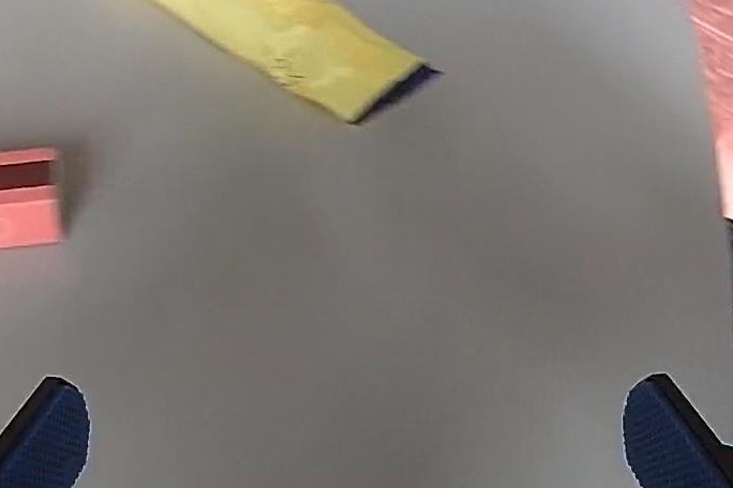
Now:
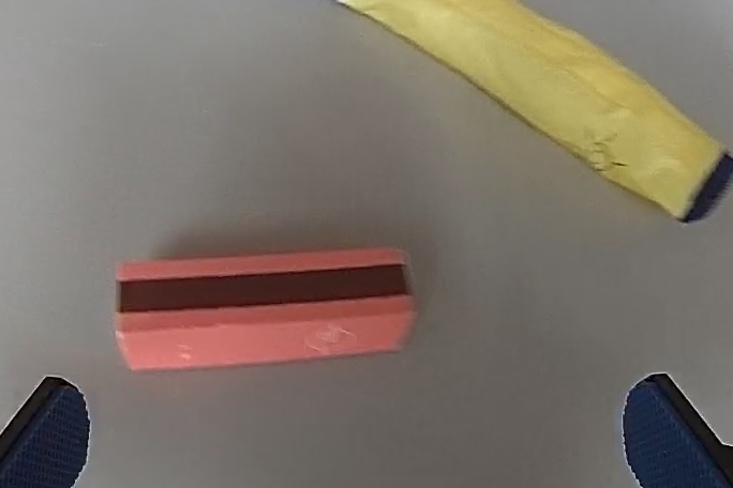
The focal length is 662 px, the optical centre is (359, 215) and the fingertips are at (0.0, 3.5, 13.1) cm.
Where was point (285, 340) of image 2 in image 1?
out of view
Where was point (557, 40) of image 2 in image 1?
out of view
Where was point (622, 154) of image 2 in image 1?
[300, 67]
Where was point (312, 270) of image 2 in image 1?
out of view
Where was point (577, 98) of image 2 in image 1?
[257, 19]
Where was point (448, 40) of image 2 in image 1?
out of view
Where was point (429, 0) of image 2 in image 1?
out of view
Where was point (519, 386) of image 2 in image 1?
[165, 272]
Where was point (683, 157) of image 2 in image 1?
[358, 66]
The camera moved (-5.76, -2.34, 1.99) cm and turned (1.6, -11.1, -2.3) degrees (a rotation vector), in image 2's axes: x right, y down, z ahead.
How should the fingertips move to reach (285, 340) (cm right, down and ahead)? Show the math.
Same point in image 1: out of view, so can't triangulate
Estimated depth ≈ 14.5 cm
Right of the camera = (x - centre x) · depth / focal length = (285 - 359) · 14.5 / 662 = -1.6 cm
Down from the camera = (y - centre y) · depth / focal length = (340 - 215) · 14.5 / 662 = 2.7 cm
From the fingertips = (right, down, depth) - fingertips = (-1.6, 2.7, 14.5) - (0.0, 3.5, 13.1) = (-1.6, -0.8, 1.4) cm
Between the fingers? no
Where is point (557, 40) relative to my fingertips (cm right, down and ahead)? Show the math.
Same point in image 1: out of view, so can't triangulate
Estimated depth ≈ 20.1 cm
Right of the camera ≈ 6.4 cm
Down from the camera ≈ -5.6 cm
From the fingertips = (right, down, depth) - fingertips = (6.4, -5.6, 20.1) - (0.0, 3.5, 13.1) = (6.4, -9.1, 7.0) cm
Between the fingers? no
